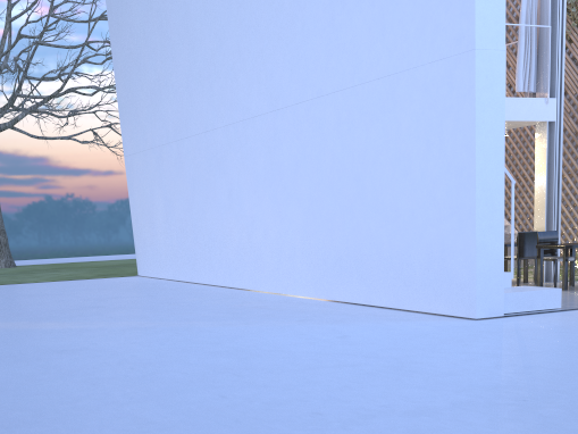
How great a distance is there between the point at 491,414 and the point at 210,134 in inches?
270

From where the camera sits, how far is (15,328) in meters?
6.30

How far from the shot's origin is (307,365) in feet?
13.2

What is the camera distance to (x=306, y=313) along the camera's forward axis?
6388mm

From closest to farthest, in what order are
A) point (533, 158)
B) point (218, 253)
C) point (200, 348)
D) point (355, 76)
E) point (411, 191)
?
point (200, 348), point (411, 191), point (355, 76), point (218, 253), point (533, 158)

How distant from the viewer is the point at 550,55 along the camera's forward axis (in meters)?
7.87

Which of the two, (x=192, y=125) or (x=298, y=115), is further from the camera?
(x=192, y=125)

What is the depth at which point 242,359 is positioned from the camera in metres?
4.30

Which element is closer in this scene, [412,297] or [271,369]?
[271,369]

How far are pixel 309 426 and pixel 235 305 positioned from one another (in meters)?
4.57

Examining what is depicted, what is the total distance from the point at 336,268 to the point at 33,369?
3.15 m

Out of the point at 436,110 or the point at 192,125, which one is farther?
the point at 192,125

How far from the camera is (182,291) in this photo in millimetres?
9154

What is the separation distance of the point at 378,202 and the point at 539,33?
2429mm

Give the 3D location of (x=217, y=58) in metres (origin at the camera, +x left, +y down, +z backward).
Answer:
(0.59, -1.27, -9.09)

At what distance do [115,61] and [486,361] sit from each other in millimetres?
9190

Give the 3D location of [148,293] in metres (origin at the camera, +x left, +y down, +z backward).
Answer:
(1.31, 0.70, -9.07)

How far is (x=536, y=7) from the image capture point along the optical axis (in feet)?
26.3

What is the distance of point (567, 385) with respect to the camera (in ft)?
10.5

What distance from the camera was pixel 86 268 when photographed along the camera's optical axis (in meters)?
15.6

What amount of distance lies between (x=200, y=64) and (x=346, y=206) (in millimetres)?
3129

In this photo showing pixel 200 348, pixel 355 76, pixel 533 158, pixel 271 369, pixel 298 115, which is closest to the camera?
pixel 271 369

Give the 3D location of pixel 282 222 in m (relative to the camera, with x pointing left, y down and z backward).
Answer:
(0.05, 0.05, -7.98)
